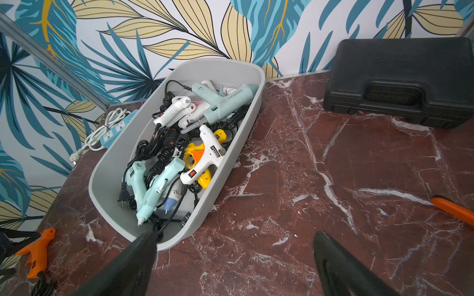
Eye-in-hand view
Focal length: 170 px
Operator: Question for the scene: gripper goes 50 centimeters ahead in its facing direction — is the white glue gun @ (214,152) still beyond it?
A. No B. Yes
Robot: A.
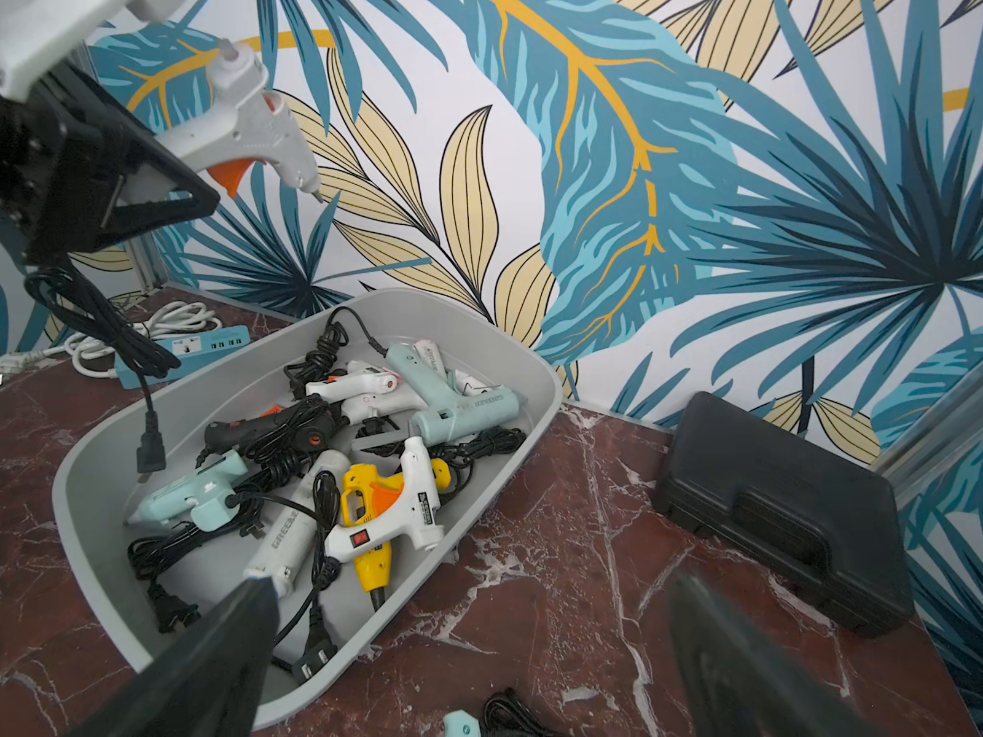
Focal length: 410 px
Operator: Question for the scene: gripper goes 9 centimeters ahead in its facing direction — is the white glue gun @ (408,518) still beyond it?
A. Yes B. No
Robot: A.
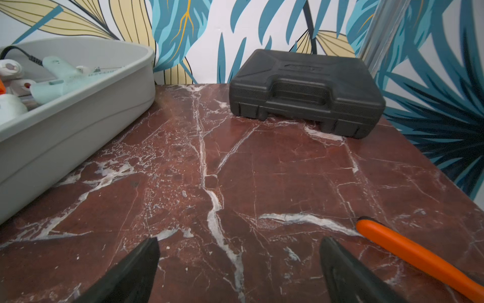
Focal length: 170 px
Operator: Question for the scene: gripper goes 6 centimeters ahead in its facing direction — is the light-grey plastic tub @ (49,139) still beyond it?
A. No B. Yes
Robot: B.
